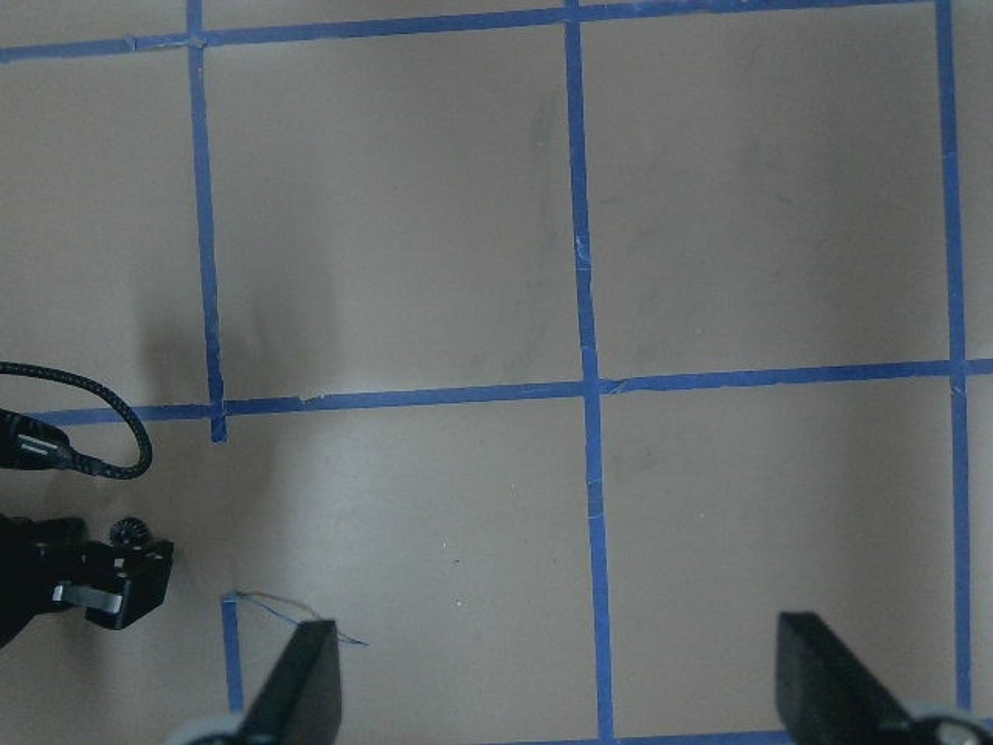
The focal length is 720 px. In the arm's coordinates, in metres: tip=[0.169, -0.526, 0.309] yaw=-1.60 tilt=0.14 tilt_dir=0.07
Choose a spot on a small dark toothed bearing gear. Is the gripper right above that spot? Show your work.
Small dark toothed bearing gear: at (129, 534)
Going straight down, the gripper lands at: (527, 472)
Offset right in the image ≈ -0.263 m
Offset up in the image ≈ -0.035 m
Image right, in the arm's axes = (cos(yaw), sin(yaw)) = (cos(-1.60), sin(-1.60)) = (-0.029, -1.000)
Image up, in the arm's axes = (-sin(yaw), cos(yaw)) = (1.000, -0.029)
Move = offset right × image right + offset up × image up = -0.263 × (-0.029, -1.000) + (-0.035) × (1.000, -0.029) = (-0.027, 0.264) m
Target = tip + move = (0.169, -0.526) + (-0.027, 0.264) = (0.142, -0.262) m
Distance to move = √((-0.027)² + 0.264²) = 0.265 m
Lined up (within 0.02 m)? 0.265 ≥ 0.02, so no
